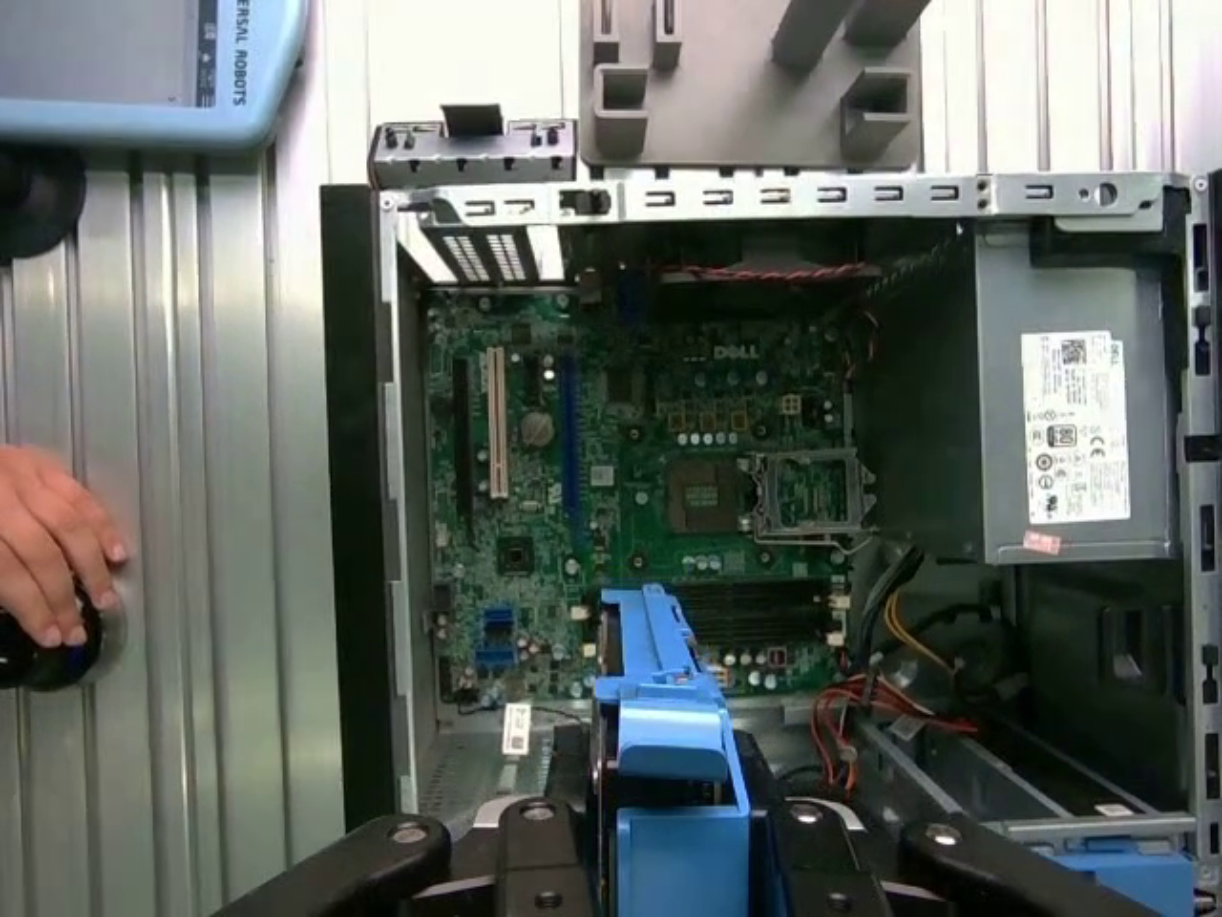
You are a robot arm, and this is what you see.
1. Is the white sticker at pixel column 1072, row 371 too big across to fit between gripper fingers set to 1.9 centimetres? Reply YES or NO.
YES
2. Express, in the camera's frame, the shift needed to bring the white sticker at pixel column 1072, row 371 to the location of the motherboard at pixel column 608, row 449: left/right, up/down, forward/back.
left: 19.1 centimetres / down: 2.9 centimetres / forward: 14.0 centimetres
